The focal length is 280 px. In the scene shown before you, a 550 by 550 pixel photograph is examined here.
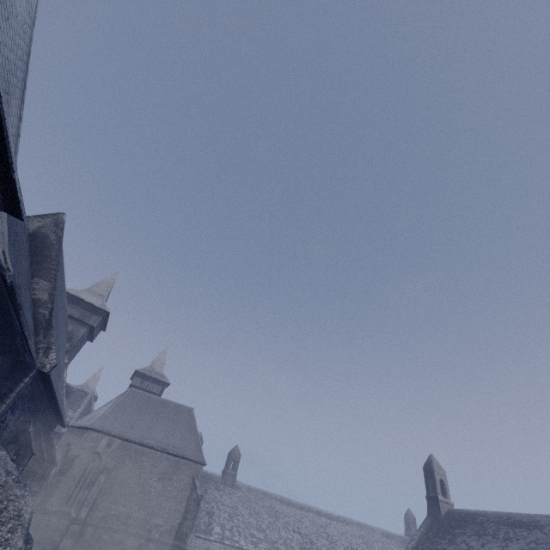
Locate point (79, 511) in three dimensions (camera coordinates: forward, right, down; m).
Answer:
(19.81, -14.09, 17.06)

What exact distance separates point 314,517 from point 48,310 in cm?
4864

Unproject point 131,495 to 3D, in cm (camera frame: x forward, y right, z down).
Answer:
(2125, -1106, 1703)

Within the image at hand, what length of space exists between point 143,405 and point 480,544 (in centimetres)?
2902

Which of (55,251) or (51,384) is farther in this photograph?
(55,251)

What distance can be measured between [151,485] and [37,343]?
1833cm

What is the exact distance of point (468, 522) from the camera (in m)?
21.4

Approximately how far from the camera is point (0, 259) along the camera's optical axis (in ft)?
19.1

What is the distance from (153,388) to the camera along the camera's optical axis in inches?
1307

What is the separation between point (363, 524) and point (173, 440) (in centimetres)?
4060

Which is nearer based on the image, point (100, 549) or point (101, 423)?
point (100, 549)

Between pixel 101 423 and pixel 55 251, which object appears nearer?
pixel 55 251

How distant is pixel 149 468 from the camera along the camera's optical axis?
22.6m

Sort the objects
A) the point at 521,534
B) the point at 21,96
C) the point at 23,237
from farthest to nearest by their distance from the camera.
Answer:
the point at 521,534
the point at 23,237
the point at 21,96

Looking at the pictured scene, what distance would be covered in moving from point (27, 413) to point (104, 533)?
14744mm

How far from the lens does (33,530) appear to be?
1850cm

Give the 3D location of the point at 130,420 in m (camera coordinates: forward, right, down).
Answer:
(24.91, -13.11, 13.19)

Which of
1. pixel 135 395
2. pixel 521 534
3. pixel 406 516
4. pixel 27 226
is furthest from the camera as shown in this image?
pixel 406 516

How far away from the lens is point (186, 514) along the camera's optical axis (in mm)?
21453

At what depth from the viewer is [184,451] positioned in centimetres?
2416

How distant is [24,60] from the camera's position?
4.89 m

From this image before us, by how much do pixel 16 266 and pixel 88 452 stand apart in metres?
21.5

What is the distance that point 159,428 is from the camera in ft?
83.3
